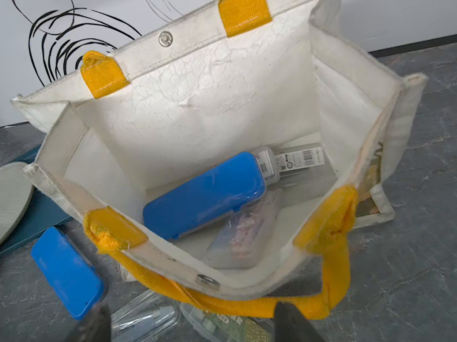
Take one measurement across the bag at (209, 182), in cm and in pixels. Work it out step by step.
True size ≈ 20.1 cm
Edge pixels: (90, 239), (425, 80)
Size in the image = √((425 − 90)² + (239 − 80)²) = 371 px
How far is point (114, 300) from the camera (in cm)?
37.2
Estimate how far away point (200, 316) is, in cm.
30.4
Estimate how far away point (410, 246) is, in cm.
28.4
